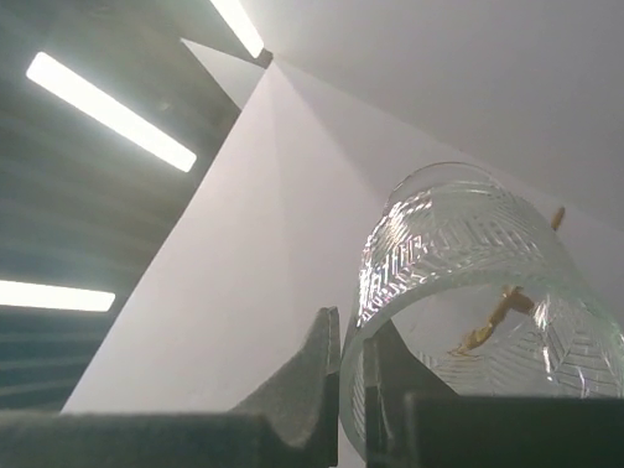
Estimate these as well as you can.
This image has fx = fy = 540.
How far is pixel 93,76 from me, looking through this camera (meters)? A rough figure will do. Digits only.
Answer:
2.40
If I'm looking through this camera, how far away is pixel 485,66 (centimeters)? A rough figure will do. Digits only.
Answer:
63
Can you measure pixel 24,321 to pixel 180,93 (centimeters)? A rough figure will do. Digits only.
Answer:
138
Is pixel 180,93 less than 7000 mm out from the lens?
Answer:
yes
